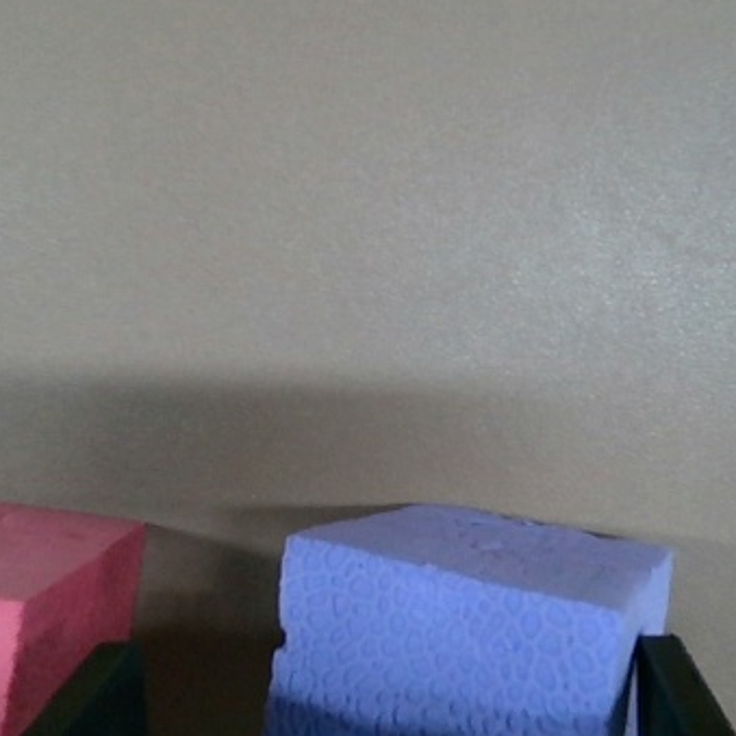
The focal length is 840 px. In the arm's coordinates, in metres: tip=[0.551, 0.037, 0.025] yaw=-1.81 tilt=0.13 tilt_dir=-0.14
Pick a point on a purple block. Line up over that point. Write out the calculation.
Purple block: pixel (450, 719)
Spot straight below the gripper: (392, 650)
Gap right in the image: about 0.012 m
Gap up in the image: about -0.001 m
Image right, in the arm's axes = (cos(yaw), sin(yaw)) = (cos(-1.81), sin(-1.81)) = (-0.237, -0.972)
Image up, in the arm's axes = (-sin(yaw), cos(yaw)) = (0.972, -0.237)
Move = gap right * image right + gap up * image up = 0.012 * (-0.237, -0.972) + (-0.001) * (0.972, -0.237) = (-0.004, -0.011) m
Goal = tip + move = (0.551, 0.037) + (-0.004, -0.011) = (0.547, 0.026) m
Length of the move = sqrt((-0.004)^2 + (-0.011)^2) = 0.012 m
Lined up already (within 0.02 m)? 0.012 < 0.02, so yes
